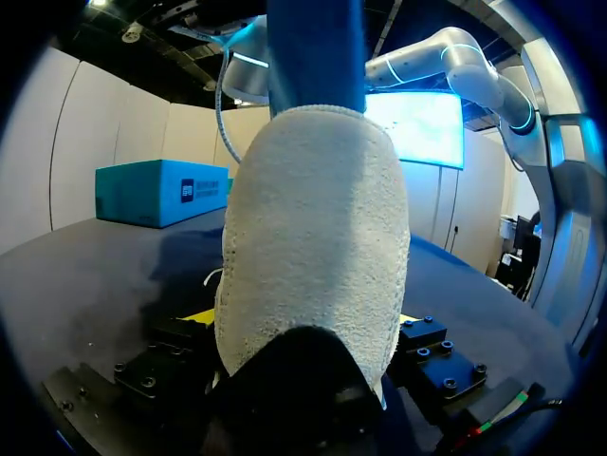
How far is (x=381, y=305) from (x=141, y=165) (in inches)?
18.13

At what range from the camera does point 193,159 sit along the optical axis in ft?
7.51

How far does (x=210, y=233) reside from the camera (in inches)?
13.99

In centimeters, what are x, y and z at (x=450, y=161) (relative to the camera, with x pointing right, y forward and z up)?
(113.2, 114.9, 54.5)

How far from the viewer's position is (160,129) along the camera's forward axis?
171.3 cm

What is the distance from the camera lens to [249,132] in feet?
7.84

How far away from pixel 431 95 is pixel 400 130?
45.6 centimetres

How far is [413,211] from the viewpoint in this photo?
193.8 centimetres

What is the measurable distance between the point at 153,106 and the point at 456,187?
3.63 metres

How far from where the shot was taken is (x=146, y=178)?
0.31 m

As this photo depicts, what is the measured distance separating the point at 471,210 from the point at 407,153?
1.26 metres

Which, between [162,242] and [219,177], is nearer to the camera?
[162,242]

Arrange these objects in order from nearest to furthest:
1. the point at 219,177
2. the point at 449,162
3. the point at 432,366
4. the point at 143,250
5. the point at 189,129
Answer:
the point at 432,366
the point at 143,250
the point at 219,177
the point at 449,162
the point at 189,129

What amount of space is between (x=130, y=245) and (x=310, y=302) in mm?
332

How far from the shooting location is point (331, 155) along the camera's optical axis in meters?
0.05

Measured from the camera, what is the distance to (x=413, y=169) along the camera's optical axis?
183.5cm

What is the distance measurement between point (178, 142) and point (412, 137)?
8.500 feet

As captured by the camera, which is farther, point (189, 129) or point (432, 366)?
point (189, 129)

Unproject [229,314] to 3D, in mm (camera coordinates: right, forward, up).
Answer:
(-21, 52, -24)

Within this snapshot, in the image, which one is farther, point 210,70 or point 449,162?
point 210,70

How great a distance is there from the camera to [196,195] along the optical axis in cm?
46.8

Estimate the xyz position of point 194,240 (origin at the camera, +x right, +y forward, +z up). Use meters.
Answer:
(-0.178, 0.302, -0.014)

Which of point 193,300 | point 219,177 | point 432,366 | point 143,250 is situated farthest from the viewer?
point 219,177
